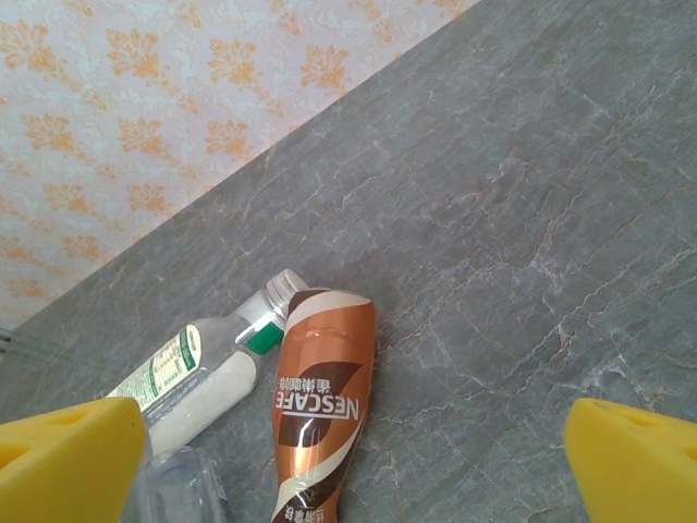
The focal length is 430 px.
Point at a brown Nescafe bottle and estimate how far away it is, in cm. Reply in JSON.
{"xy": [328, 351], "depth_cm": 24.4}
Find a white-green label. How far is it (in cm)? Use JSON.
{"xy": [178, 359], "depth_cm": 30.5}
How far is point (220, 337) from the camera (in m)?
0.309
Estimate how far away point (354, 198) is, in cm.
38.0
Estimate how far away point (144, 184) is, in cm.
53.3
